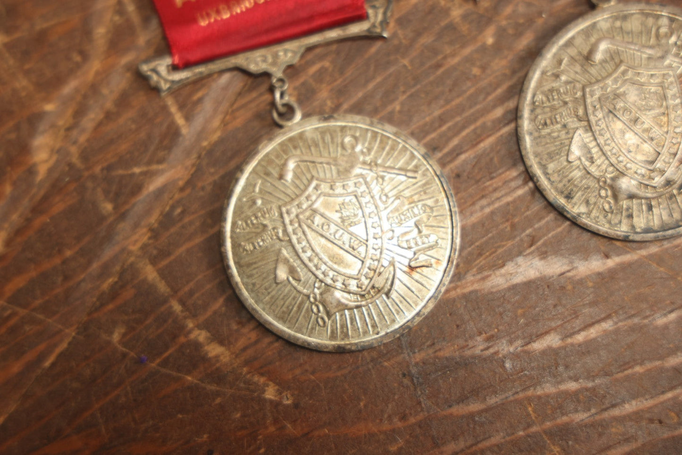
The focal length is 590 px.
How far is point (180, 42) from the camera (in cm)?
8.2
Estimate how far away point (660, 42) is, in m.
0.083
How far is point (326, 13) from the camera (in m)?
0.082
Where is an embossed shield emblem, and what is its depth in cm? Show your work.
Location: (337, 232)
Edges: (315, 179), (363, 294)
Size in pixels = √((363 − 315)² + (294 − 179)²) = 125 px
Real size ≈ 1.7 cm
Depth = focal length × real size / size in pixels = 590 × 1.7 / 125 = 8.0 cm
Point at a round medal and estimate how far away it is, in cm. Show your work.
Location: (339, 232)
Edges: (253, 312), (425, 155)
Size in pixels = √((425 − 253)² + (312 − 155)²) = 233 px
Real size ≈ 3.1 cm
Depth = focal length × real size / size in pixels = 590 × 3.1 / 233 = 7.8 cm
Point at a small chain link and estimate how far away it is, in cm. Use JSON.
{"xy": [283, 104], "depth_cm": 8.3}
